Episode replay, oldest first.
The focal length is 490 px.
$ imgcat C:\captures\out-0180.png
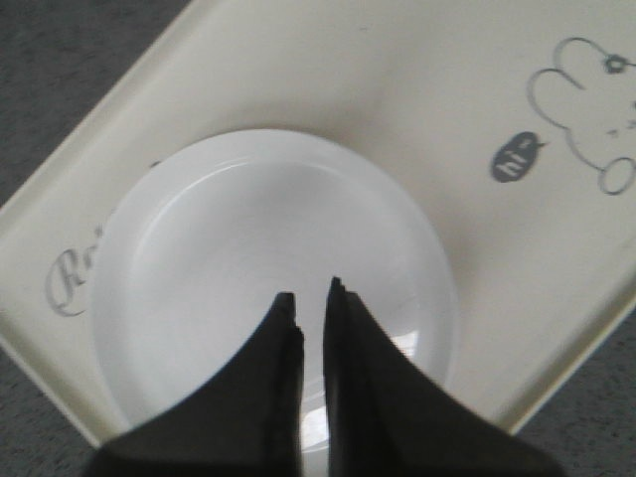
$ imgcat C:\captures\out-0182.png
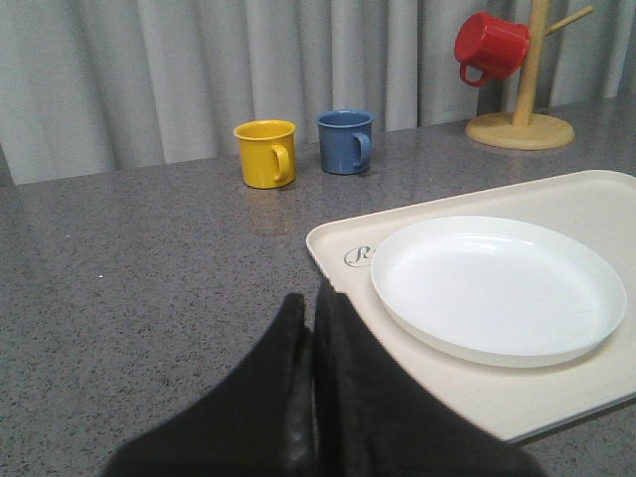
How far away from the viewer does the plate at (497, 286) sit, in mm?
396
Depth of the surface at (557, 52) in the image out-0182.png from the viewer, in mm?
819
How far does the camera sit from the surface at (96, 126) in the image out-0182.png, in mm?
656
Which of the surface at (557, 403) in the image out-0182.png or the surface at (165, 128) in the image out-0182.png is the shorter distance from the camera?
surface at (557, 403) in the image out-0182.png
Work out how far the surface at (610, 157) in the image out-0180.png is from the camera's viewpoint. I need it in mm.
251
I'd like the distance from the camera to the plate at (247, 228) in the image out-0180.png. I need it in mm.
261
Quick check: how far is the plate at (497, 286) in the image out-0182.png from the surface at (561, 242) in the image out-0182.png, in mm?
76
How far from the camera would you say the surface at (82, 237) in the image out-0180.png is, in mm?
269
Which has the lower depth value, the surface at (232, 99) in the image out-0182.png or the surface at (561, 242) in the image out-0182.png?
surface at (561, 242) in the image out-0182.png
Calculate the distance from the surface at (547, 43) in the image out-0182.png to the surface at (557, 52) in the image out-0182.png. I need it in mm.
25
